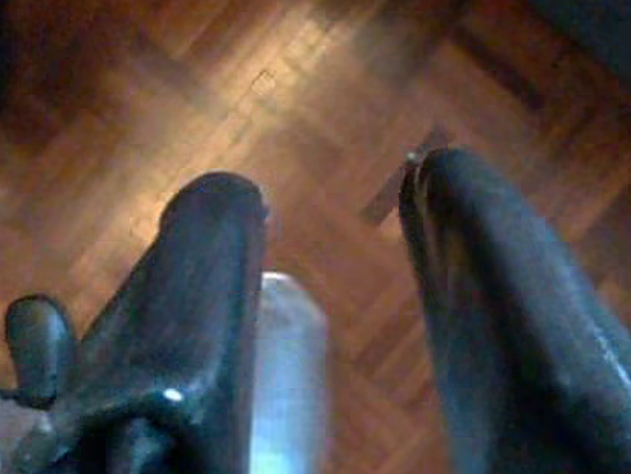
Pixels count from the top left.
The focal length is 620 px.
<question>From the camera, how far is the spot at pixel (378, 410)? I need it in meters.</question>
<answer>0.677 m</answer>
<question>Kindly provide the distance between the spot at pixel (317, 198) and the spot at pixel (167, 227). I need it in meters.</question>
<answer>0.605 m</answer>
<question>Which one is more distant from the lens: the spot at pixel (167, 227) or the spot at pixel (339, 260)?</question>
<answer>The spot at pixel (339, 260)</answer>
